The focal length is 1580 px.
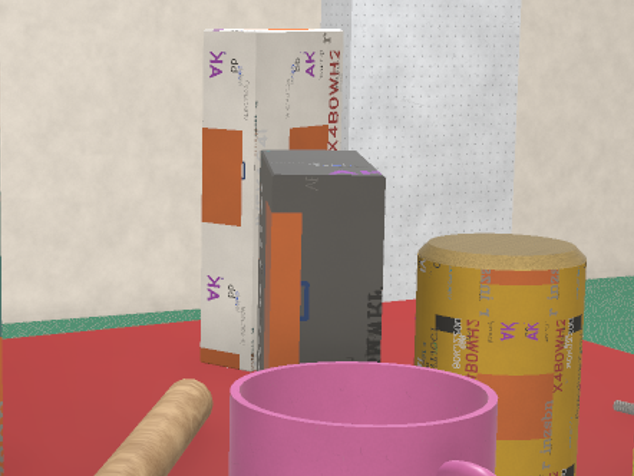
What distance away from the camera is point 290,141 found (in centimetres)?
93.3

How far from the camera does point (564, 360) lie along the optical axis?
2.005 feet

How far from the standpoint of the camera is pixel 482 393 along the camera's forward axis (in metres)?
0.525

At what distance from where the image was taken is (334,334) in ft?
1.856

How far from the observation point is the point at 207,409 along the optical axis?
30.84 inches

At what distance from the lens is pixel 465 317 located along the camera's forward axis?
1.980 ft

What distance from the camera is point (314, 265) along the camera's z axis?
0.561 meters

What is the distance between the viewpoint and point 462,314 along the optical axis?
604 mm

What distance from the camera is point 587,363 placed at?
96.9cm
